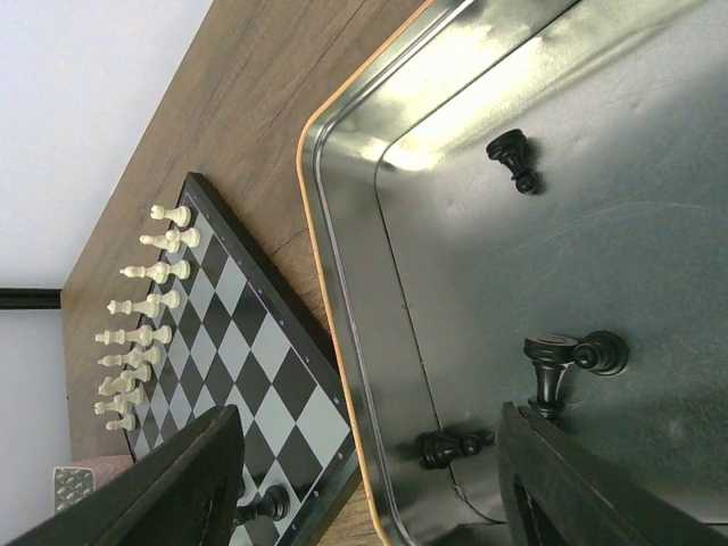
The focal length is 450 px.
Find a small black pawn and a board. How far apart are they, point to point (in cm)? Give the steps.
Small black pawn: pixel (506, 150), depth: about 17.7 cm
Board: pixel (248, 347), depth: about 29.7 cm
Difference across the image: about 16.6 cm
Depth difference = 29.7 - 17.7 = 12.0 cm
Distance = sqrt(difference across the image^2 + depth difference^2) = sqrt(16.6^2 + 12.0^2) = 20.5 cm
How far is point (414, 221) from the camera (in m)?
0.220
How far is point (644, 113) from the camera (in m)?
0.151
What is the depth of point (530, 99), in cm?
18.0
